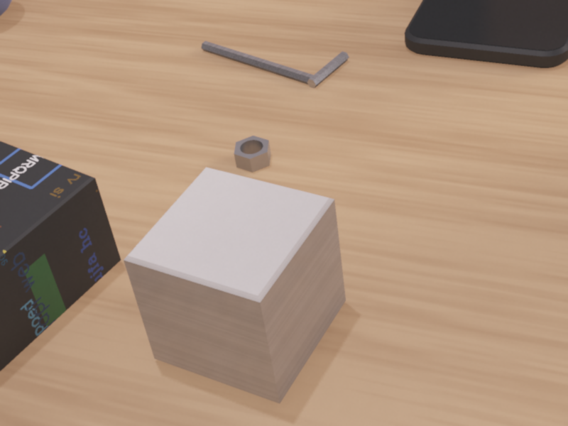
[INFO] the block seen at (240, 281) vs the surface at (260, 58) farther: surface at (260, 58)
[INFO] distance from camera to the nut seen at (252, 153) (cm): 38
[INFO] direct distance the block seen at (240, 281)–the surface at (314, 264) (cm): 3
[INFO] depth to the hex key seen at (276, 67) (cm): 41
